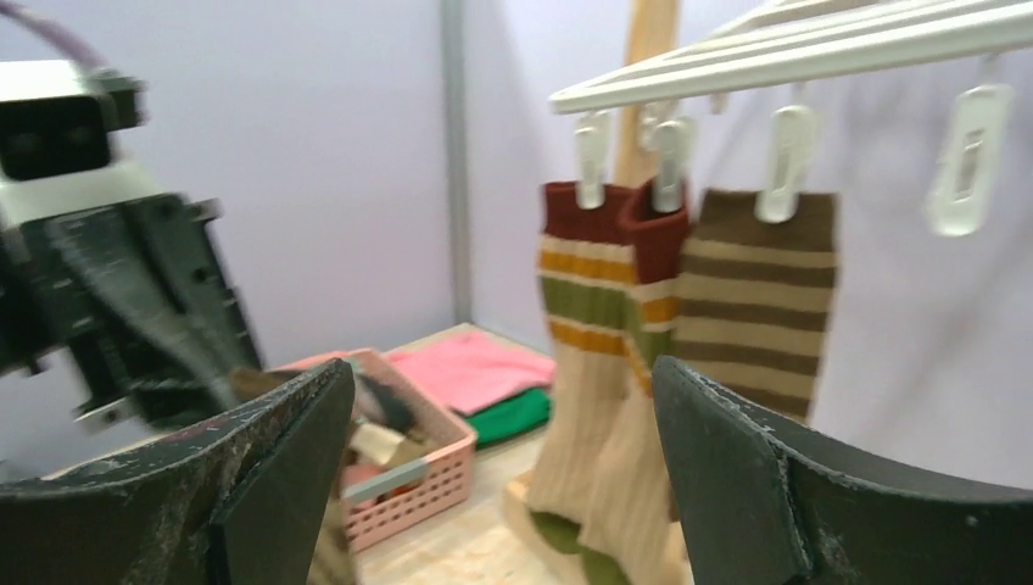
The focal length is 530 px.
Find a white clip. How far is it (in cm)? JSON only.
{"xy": [970, 155], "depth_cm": 19.5}
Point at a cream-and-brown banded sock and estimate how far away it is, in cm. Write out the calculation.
Pixel: (758, 267)
Edges: (679, 280), (828, 310)
Apparent size = √((828 − 679)² + (310 − 280)²) = 152 px
Physical size ≈ 7.5 cm
Depth = focal length × physical size ÷ apparent size = 530 × 7.5 ÷ 152 = 26.2 cm
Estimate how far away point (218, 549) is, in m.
0.079
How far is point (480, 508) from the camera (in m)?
0.570
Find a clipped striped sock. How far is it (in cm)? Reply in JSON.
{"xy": [625, 530], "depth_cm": 38.0}
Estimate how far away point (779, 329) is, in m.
0.274
